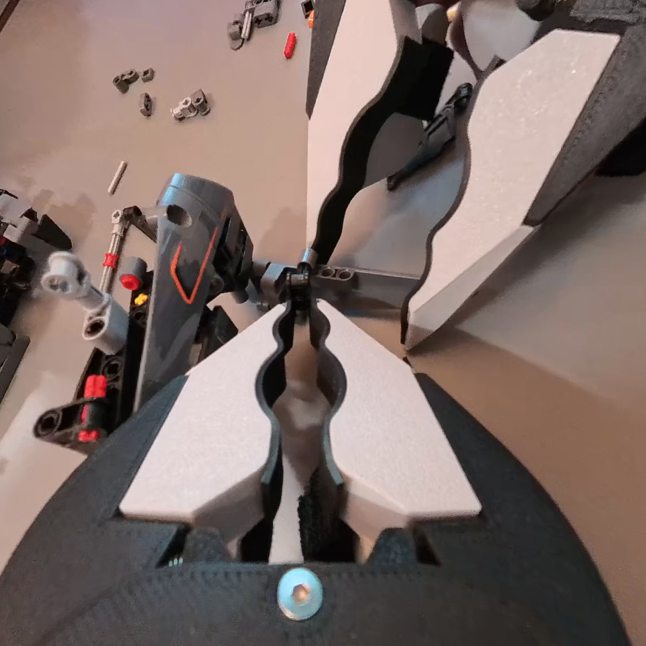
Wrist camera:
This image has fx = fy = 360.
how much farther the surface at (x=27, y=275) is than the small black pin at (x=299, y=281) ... 0.094 m
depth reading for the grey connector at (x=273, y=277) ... 0.159 m
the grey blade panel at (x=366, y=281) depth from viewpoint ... 0.154 m
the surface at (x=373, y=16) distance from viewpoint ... 0.113 m
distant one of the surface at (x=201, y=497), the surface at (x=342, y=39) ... the surface at (x=342, y=39)
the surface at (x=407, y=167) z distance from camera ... 0.181 m
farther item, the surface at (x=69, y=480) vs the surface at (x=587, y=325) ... the surface at (x=587, y=325)
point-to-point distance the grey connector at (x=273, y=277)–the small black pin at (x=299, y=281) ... 0.024 m
